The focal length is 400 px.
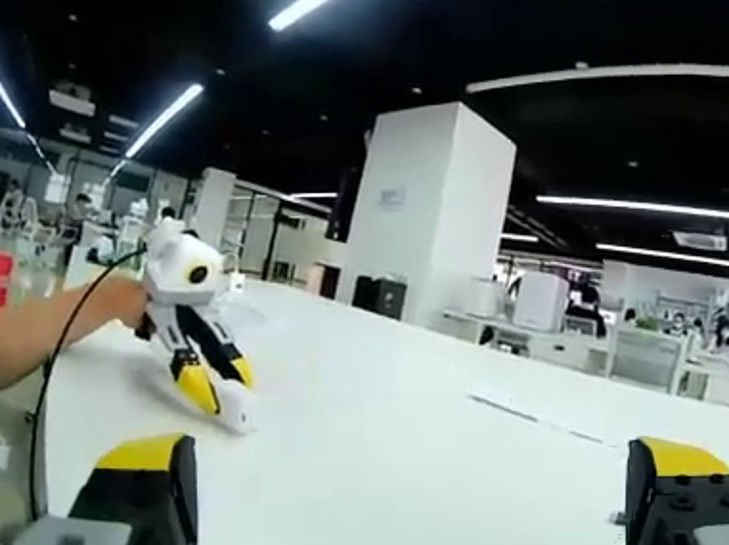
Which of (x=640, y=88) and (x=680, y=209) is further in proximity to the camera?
(x=680, y=209)

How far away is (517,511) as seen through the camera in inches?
10.36

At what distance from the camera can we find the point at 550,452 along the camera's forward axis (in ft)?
1.307

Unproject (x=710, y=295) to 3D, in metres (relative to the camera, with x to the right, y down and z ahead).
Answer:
(4.896, 0.350, 4.195)

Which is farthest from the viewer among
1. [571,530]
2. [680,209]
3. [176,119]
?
[176,119]

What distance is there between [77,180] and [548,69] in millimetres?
7019

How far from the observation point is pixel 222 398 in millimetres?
331

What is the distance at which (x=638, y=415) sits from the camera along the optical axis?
0.584 metres

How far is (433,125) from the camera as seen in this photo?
11.423ft

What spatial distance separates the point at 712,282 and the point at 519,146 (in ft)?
11.979

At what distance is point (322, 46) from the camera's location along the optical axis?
10.239 feet

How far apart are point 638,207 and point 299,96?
4285mm

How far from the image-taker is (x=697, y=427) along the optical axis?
50.7 centimetres

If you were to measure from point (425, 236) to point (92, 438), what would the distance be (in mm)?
3173

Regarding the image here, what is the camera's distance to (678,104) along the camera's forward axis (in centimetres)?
231.4

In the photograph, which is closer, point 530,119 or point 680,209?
point 530,119

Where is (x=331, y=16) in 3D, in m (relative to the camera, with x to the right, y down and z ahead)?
(-0.309, -1.989, 2.692)

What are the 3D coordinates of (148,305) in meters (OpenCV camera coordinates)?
(-0.224, 0.033, 0.374)

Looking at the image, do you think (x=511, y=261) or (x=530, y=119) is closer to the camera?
(x=530, y=119)

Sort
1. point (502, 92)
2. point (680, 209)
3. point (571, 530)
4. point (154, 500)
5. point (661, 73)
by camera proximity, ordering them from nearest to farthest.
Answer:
1. point (154, 500)
2. point (571, 530)
3. point (661, 73)
4. point (502, 92)
5. point (680, 209)

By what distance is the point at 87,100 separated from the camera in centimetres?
480.5

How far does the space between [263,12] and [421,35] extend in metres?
1.317

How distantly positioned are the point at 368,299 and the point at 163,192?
4691 millimetres
